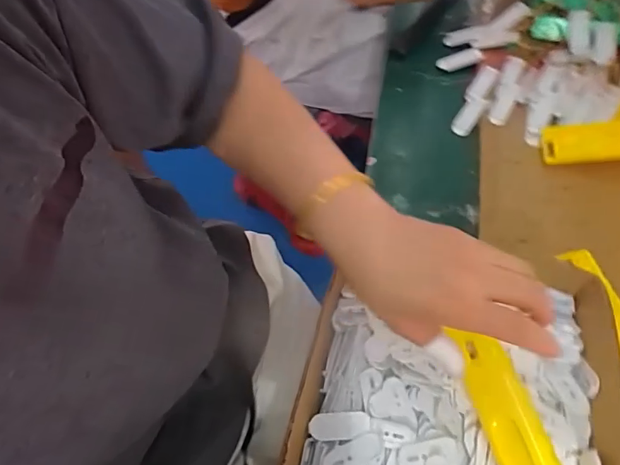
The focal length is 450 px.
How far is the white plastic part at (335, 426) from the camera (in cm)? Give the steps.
Endpoints: (308, 428), (370, 424)
Real size ≈ 5.0 cm
Apparent size = sqrt((370 - 308)^2 + (428 - 424)^2) = 62 px
Depth = focal length * real size / apparent size = 450 * 5.0 / 62 = 36.3 cm
